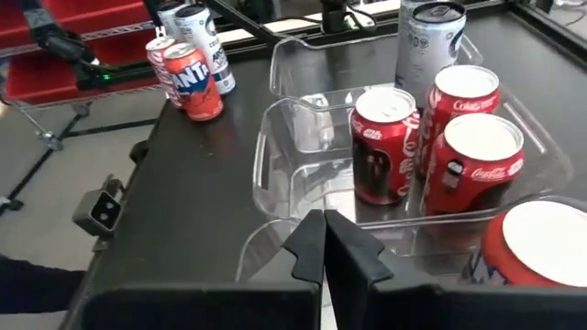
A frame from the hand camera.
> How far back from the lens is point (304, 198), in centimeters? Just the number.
38.3
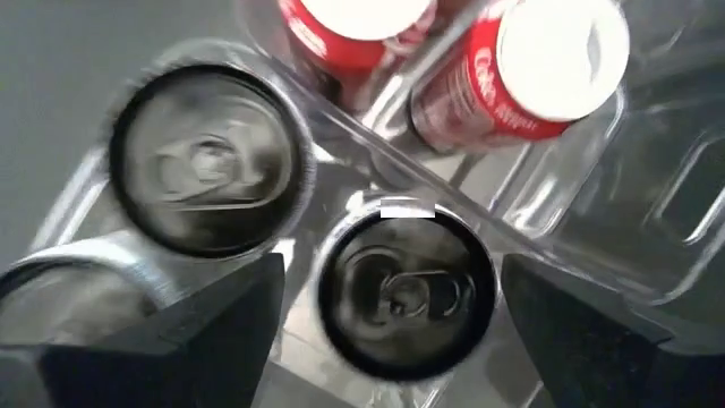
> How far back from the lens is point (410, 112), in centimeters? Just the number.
25.9
